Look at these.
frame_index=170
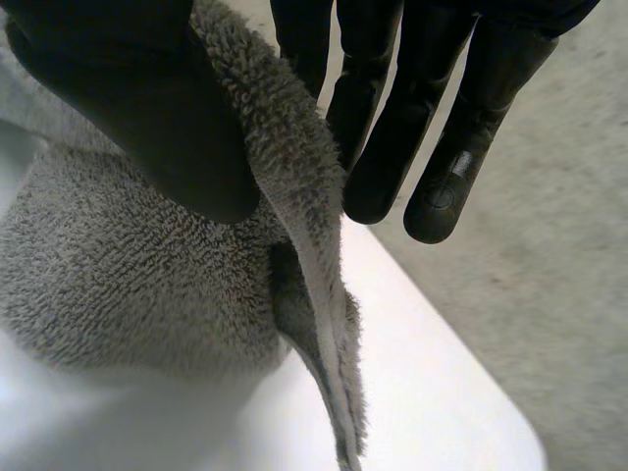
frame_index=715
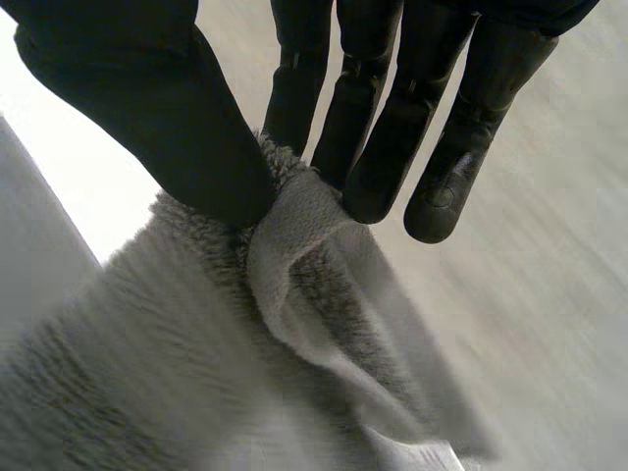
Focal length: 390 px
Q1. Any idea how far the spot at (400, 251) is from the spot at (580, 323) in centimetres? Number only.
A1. 23.6

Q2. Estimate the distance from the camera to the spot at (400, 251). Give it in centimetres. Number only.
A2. 56.4

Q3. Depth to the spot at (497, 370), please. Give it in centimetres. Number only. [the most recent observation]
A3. 50.4

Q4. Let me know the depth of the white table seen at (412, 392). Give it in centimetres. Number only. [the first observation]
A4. 48.5

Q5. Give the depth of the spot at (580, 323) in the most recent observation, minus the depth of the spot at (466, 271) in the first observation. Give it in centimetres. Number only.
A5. -15.9

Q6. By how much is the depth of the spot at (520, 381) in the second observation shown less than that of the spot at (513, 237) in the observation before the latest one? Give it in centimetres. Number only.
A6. 9.2

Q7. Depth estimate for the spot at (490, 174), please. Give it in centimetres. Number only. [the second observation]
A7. 51.7

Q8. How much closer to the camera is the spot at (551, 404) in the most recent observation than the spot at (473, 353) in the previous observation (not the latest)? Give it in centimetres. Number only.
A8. 16.2

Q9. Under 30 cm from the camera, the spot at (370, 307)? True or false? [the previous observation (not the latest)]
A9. false

